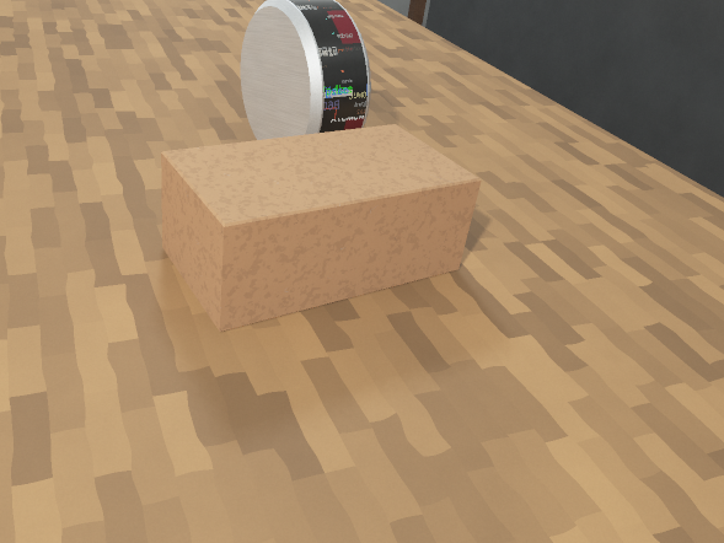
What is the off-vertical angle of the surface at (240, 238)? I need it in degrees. 0
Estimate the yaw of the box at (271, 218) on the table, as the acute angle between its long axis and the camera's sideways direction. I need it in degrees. 33
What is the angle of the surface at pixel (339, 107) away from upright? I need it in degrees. 3
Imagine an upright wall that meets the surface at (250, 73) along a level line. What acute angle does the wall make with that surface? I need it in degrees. 0
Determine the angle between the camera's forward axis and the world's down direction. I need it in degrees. 57
